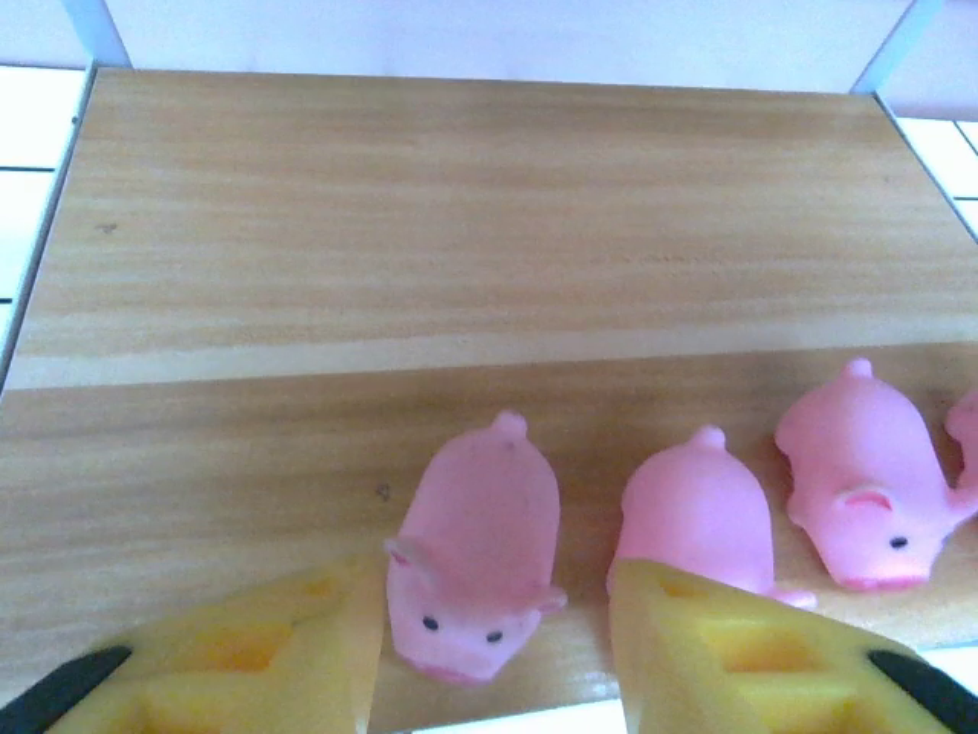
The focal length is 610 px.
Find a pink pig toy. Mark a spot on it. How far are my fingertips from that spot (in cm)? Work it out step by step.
Where the fingertips would meet: pixel (495, 590), depth ≈ 9.4 cm
Pink pig toy: pixel (474, 549), depth ≈ 10.7 cm
Ahead = object depth - fingertip depth = 10.7 - 9.4 = 1.3 cm
Right of the fingertips ≈ -0.3 cm
Down from the fingertips ≈ -0.3 cm
Distance = sqrt(ahead^2 + right^2 + down^2) = sqrt(1.3^2 + (-0.3)^2 + (-0.3)^2) = 1.4 cm
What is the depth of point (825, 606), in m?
0.134
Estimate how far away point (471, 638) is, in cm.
10.5
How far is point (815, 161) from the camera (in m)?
0.217
